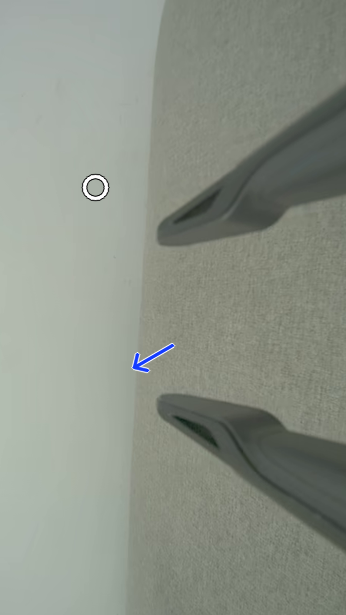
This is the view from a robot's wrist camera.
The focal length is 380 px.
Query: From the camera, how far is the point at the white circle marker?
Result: Roughly 57.3 cm.
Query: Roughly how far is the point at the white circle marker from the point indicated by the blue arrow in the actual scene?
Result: Roughly 29.6 cm.
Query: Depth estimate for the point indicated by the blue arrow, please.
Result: Roughly 63.4 cm.
